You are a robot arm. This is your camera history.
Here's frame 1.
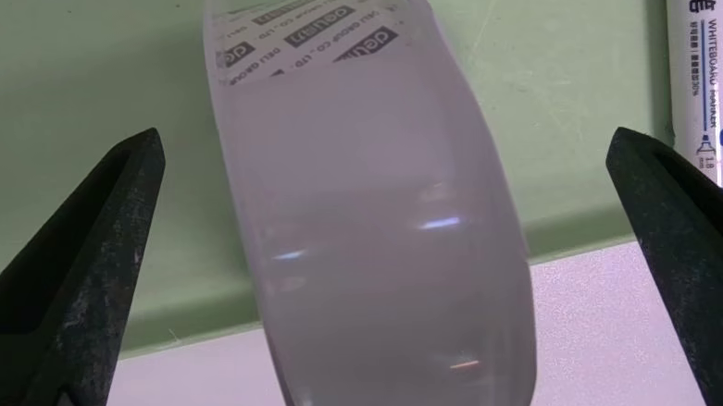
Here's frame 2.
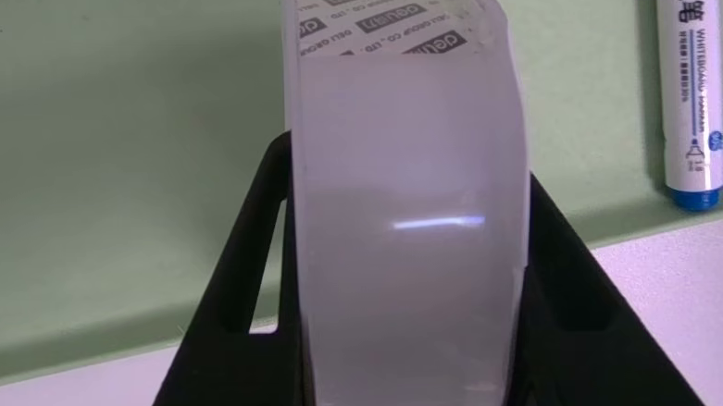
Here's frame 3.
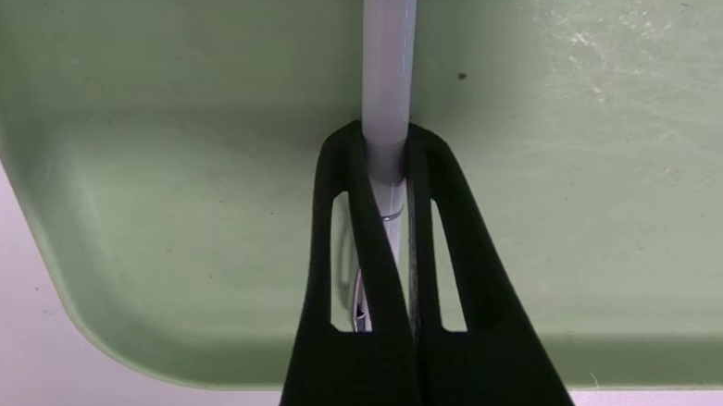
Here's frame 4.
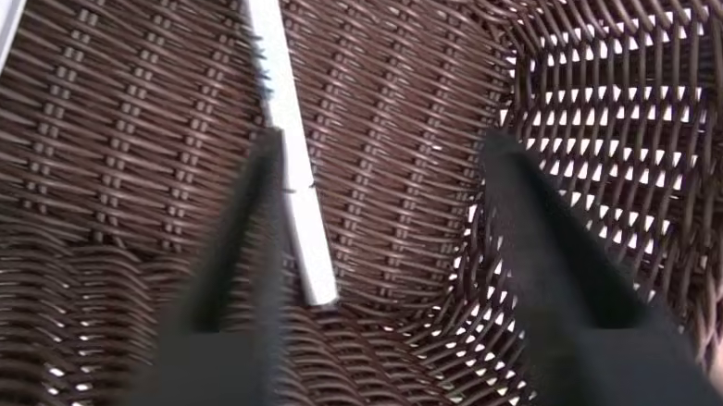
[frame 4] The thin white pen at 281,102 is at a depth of 20.5 cm.
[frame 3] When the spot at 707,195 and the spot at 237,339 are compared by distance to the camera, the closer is the spot at 707,195.
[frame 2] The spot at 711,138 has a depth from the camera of 19.0 cm.
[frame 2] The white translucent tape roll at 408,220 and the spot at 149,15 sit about 12.2 cm from each other.
